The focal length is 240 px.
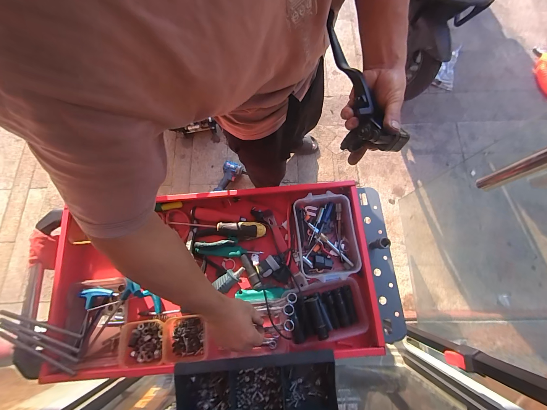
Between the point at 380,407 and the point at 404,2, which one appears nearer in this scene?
the point at 404,2

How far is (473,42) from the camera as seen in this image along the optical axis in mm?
1429

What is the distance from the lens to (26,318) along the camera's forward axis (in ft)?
1.530

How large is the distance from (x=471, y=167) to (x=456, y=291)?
630 mm

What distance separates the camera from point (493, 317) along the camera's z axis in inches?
41.19

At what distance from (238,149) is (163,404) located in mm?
743

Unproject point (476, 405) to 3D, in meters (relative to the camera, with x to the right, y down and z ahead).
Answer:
(0.485, 0.479, 0.570)

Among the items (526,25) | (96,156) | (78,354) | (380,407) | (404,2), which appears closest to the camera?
(96,156)

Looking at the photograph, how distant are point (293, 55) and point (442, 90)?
56.72 inches

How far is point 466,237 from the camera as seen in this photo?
1183mm

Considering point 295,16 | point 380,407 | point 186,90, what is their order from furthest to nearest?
point 380,407 → point 295,16 → point 186,90

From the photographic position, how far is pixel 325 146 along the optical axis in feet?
4.338

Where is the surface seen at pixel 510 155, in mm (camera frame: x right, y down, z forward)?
(1193, -249, 1198)

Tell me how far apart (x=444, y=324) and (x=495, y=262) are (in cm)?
45.2

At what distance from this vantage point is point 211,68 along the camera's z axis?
22.1cm

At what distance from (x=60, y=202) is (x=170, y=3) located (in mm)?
1439

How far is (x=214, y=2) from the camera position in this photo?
6.92 inches

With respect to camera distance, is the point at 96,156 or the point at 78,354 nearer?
the point at 96,156

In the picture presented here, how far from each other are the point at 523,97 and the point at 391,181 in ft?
2.877

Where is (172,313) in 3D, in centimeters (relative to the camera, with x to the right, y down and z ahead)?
(-21.9, 23.5, 51.5)

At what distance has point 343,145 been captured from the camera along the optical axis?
0.393 m

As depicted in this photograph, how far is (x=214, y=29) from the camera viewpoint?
19.2 centimetres

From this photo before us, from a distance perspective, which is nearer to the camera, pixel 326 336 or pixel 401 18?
pixel 401 18
